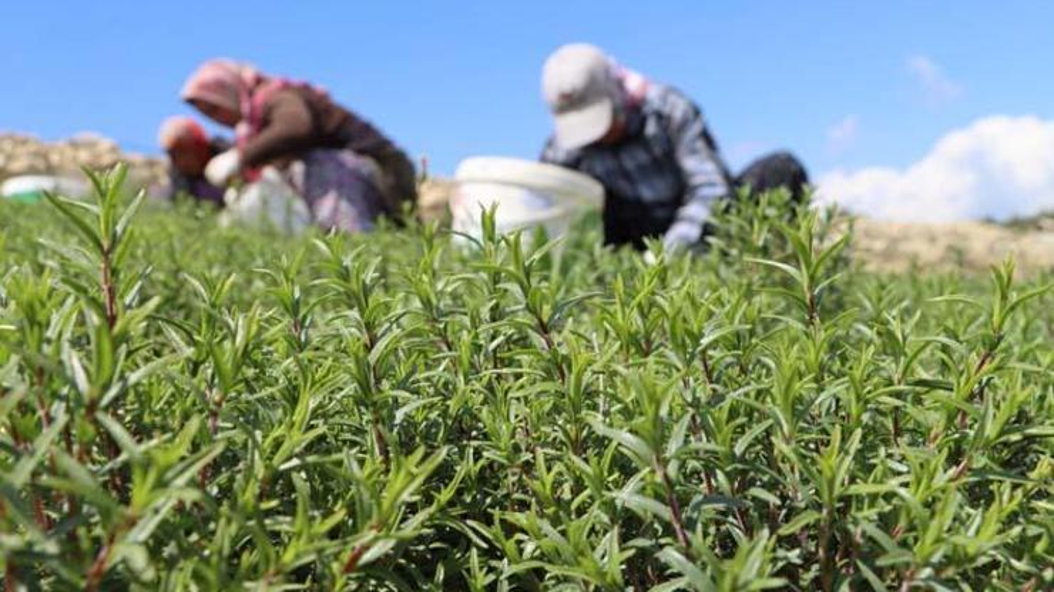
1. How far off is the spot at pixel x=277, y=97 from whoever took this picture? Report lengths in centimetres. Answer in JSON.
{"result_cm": 432.4}
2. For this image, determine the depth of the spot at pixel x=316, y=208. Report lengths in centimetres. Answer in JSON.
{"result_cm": 431.7}
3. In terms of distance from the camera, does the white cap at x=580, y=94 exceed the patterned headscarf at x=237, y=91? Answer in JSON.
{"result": false}
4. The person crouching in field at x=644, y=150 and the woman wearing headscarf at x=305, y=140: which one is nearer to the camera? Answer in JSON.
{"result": "person crouching in field"}
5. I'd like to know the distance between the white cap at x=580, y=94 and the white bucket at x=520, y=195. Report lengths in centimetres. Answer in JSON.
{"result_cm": 37.9}
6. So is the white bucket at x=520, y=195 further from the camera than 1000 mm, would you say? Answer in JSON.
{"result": true}
